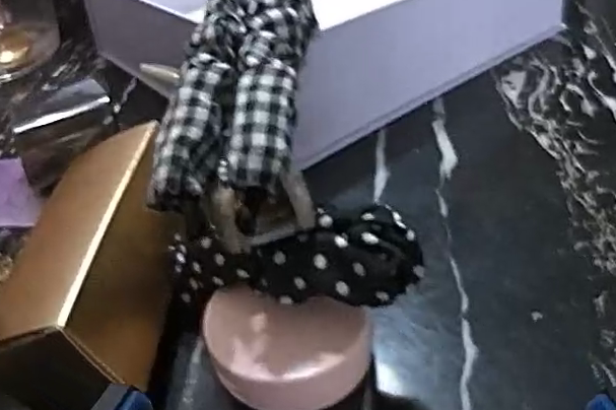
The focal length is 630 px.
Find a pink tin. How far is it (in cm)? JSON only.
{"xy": [287, 362], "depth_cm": 16.5}
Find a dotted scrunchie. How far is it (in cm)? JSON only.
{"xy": [323, 251], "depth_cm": 16.0}
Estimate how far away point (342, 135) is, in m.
0.28
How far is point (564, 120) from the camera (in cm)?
29.1
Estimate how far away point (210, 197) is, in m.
0.15
